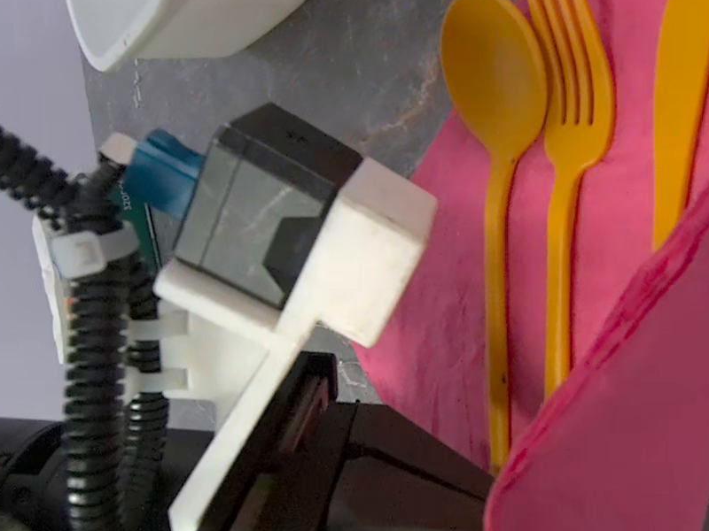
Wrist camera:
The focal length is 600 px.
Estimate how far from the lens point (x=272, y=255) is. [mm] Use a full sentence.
In this image, the depth of point (x=272, y=255) is roughly 131 millimeters.
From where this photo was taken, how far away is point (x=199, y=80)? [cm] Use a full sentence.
Looking through the camera, point (x=199, y=80) is about 40.0 centimeters away.
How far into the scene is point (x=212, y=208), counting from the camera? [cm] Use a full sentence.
From the viewpoint of this photo, point (x=212, y=208) is 13.0 centimeters away.
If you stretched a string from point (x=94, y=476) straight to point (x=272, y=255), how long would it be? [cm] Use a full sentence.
The straight-line distance between point (x=94, y=476) and point (x=272, y=255) is 5.5 centimeters.
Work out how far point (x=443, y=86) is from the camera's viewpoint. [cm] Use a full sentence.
The distance between the lens and point (x=443, y=86) is 21.0 centimeters.
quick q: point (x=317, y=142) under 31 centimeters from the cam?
yes
